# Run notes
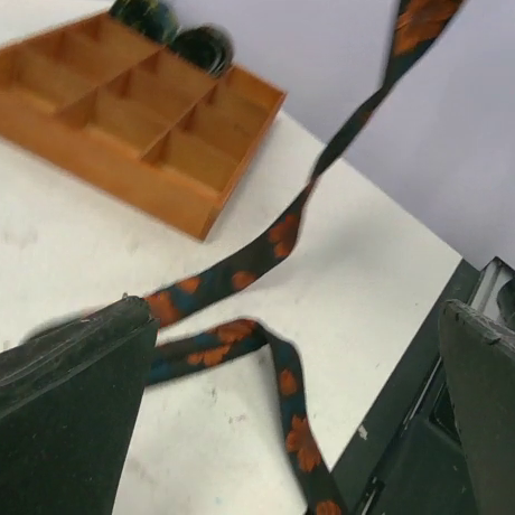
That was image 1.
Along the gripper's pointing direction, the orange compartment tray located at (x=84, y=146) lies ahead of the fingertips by two hundred sixty-eight millimetres.
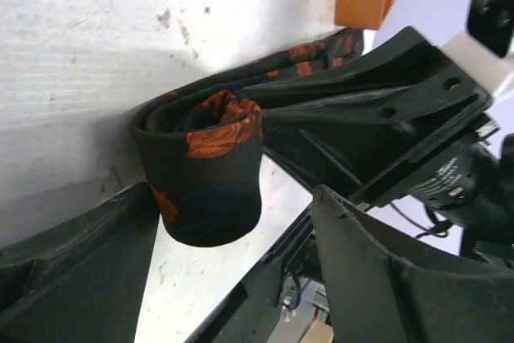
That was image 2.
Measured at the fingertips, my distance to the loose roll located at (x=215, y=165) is twenty-four millimetres.
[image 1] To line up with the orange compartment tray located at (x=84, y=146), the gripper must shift left.
